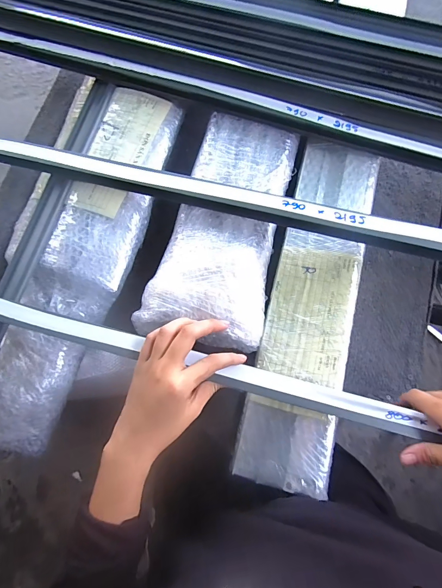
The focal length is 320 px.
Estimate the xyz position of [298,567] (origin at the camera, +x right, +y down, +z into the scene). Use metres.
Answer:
(0.052, 0.184, 0.220)

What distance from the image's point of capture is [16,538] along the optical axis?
1.218 m

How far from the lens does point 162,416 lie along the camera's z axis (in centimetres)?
30.7

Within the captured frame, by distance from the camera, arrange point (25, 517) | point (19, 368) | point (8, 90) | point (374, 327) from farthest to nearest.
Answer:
1. point (8, 90)
2. point (25, 517)
3. point (374, 327)
4. point (19, 368)

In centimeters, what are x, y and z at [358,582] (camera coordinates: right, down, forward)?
(8.6, 17.9, 20.3)

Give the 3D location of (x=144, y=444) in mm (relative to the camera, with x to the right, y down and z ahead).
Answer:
(-72, 142, 308)

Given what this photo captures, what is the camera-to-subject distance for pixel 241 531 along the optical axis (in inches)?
10.99

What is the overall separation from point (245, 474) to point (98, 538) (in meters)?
0.154

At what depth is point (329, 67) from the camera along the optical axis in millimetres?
428

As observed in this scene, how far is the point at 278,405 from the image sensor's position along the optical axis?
14.37 inches

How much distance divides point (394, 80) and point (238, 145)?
212 millimetres

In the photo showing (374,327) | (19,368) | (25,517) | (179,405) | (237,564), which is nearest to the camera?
(237,564)

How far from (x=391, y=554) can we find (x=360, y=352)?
0.273m

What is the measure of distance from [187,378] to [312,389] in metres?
0.143

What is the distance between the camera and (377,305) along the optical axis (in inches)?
18.53

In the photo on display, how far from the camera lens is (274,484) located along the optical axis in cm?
34.8

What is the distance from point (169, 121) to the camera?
0.466 meters

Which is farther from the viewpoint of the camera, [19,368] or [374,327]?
[374,327]

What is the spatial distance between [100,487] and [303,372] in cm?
23.5

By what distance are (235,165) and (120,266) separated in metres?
0.201

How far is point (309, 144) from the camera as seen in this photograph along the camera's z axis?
454 millimetres

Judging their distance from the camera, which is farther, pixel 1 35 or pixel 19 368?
pixel 1 35

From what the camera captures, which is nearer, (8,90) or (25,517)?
(25,517)
